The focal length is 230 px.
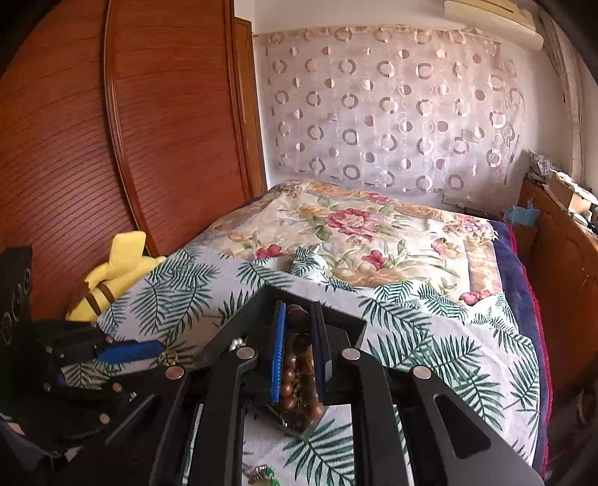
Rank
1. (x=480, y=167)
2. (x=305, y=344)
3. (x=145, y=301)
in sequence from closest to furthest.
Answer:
(x=305, y=344) → (x=145, y=301) → (x=480, y=167)

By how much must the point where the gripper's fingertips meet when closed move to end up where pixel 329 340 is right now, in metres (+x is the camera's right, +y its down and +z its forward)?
(0.012, 0.000, -0.038)

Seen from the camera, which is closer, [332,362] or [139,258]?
[332,362]

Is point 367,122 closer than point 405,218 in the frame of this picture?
No

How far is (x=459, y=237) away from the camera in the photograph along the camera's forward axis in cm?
89.4

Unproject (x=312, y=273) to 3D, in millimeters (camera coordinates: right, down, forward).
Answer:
(42, 62, 687)

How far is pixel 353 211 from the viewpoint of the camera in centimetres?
115.8

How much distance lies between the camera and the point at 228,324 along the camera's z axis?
225mm

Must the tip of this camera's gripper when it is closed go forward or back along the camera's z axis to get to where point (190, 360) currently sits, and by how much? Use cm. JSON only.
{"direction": "forward", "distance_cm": 11.4}

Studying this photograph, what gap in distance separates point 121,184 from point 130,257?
36.5 centimetres

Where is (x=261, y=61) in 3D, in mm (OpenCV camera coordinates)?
(-355, -1830, 1618)

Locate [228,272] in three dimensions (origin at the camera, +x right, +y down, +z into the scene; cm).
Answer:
(-11.8, 3.5, 38.1)

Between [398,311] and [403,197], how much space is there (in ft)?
6.011

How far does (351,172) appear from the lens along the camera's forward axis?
1.949 metres

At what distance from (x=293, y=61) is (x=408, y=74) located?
99.6cm

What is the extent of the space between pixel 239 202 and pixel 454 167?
65.81 inches

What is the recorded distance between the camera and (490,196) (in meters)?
1.393

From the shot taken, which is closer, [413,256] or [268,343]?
[268,343]

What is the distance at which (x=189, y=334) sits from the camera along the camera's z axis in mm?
276

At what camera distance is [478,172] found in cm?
136.2

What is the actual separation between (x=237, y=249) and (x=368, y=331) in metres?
0.675

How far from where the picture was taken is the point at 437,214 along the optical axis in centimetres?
106.9

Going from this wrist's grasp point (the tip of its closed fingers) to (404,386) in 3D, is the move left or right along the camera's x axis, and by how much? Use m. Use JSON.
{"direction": "right", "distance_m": 0.037}

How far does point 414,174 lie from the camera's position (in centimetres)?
168.3

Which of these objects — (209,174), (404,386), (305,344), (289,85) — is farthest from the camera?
(289,85)

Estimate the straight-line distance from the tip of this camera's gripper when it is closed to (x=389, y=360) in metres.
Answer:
0.167

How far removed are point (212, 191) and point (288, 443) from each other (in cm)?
116.2
